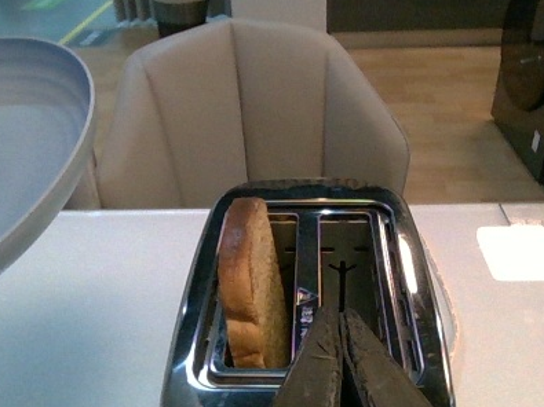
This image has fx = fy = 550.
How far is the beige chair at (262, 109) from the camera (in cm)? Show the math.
Actual size ≈ 43.5 cm
Endpoints: (108, 121), (381, 100)
Apparent size = sqrt((381 - 108)^2 + (121 - 100)^2) = 274 px
Depth = focal length * actual size / apparent size = 550 * 43.5 / 274 = 87.3 cm
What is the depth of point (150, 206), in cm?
85.9
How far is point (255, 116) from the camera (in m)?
0.930
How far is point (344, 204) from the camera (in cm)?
41.1
